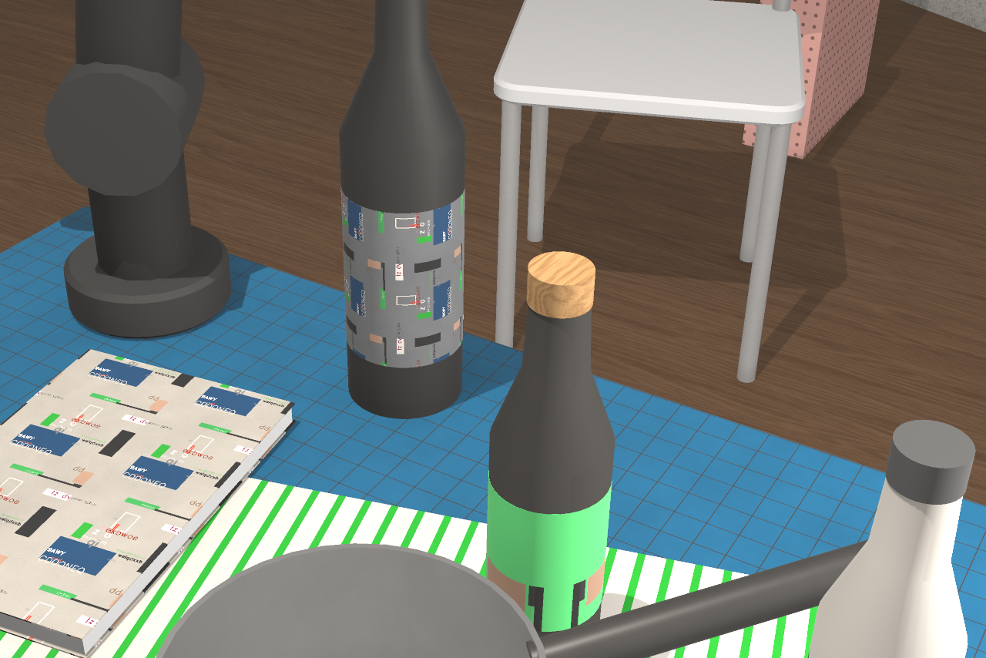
Operator: Camera distance of the bottle located at x=552, y=458, in mm? A rough figure will do.
Robot: about 668 millimetres
Operator: Camera distance of the spot at pixel x=28, y=619, in mm? A rough figure will do.
Robot: about 757 millimetres
Operator: Camera distance of the spot at pixel x=464, y=416, in mm? A rough figure will do.
Robot: about 946 millimetres
Operator: Camera distance of the spot at pixel x=488, y=105, in mm? A rough figure will do.
Robot: about 3115 millimetres
Operator: Camera distance of the spot at pixel x=923, y=533, in mm? A rough figure will do.
Robot: about 546 millimetres
Operator: Camera distance of the spot at pixel x=467, y=245, in mm? A rough figure will do.
Robot: about 2595 millimetres
